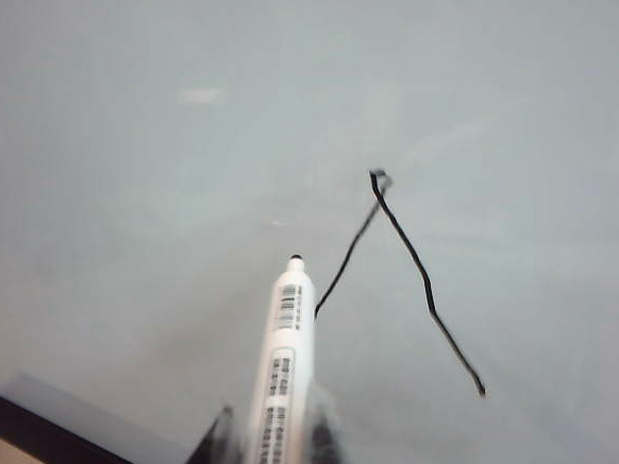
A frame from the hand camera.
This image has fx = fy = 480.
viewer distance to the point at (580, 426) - 9.5 in
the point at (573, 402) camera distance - 9.5 in
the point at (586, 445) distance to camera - 9.5 in
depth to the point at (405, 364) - 11.1 in
